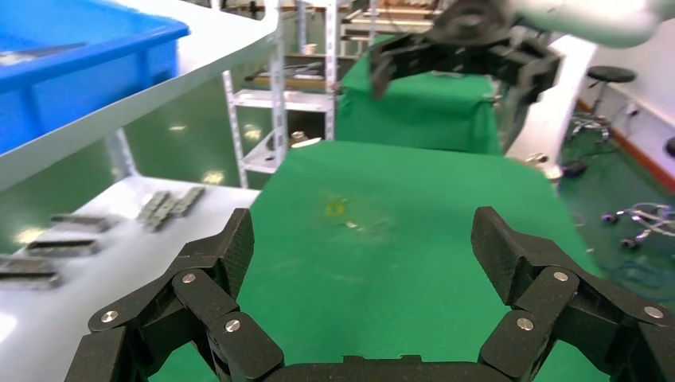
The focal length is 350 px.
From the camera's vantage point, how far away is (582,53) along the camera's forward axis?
1543mm

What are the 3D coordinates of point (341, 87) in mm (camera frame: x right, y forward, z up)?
(13, 1315, 408)

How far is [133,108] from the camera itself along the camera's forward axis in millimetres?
342

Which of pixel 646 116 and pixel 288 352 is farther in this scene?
pixel 646 116

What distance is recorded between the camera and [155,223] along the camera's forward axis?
745 mm

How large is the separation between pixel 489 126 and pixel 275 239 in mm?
988

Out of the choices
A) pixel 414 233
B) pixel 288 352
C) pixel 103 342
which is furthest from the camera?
pixel 414 233

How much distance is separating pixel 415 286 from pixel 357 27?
216.8 cm

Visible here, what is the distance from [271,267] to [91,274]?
0.377m

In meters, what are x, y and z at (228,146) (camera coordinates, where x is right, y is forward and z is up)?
(-0.848, 2.662, 0.373)

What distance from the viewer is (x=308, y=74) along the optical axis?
1559 mm

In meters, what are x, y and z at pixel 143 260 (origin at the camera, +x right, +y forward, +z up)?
(-0.379, 0.671, -0.128)

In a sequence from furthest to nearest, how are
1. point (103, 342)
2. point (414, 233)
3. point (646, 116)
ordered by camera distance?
point (646, 116)
point (414, 233)
point (103, 342)

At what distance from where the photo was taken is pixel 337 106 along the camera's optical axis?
4.653 feet

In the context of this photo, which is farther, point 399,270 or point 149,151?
point 149,151

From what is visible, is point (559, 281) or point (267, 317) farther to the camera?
point (267, 317)

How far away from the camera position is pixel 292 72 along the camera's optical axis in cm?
156.8

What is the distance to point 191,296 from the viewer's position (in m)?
0.099

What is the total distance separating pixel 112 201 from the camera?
0.823m

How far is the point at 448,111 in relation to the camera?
4.236 ft

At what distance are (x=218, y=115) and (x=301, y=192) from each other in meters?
2.748

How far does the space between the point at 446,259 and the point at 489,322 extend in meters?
0.116

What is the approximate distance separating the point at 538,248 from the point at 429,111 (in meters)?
1.257
